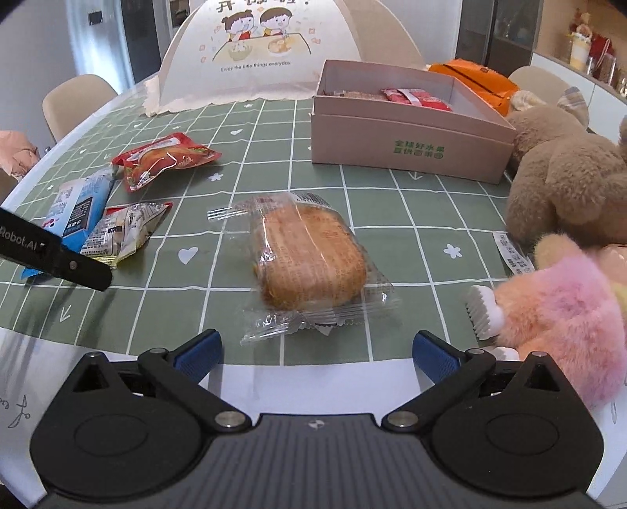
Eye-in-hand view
Input: Am I right that the spot at (x=260, y=349) is closer to the camera than the spot at (x=523, y=145), or not? Answer yes or no.
Output: Yes
Input: Am I right that the spot at (x=399, y=259) is closer to the camera than the spot at (x=555, y=311), or not? Answer yes or no.
Output: No
Input: Find the depth of the spot at (x=345, y=142). Tell me briefly.
Output: Maybe 0.245 m.
Input: Please report the distance between the lens and the spot at (x=361, y=140). Tell me briefly.
Output: Somewhere near 0.241 m.
Input: Compute the depth of the spot at (x=484, y=195) in camera coordinates. Answer in a sentence.
Output: I'd estimate 0.241 m.
